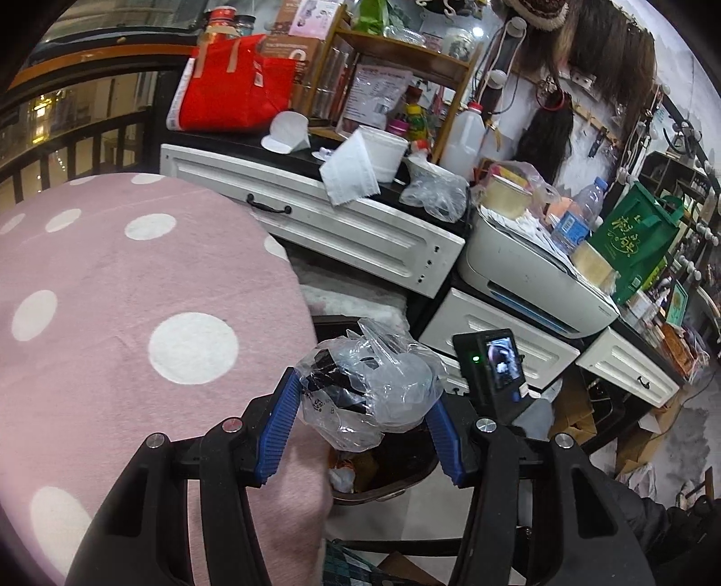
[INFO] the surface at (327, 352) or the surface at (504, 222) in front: the surface at (327, 352)
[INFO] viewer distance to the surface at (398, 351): 12.3 cm
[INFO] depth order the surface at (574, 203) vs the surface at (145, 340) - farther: the surface at (574, 203)
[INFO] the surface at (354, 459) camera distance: 51.5 cm
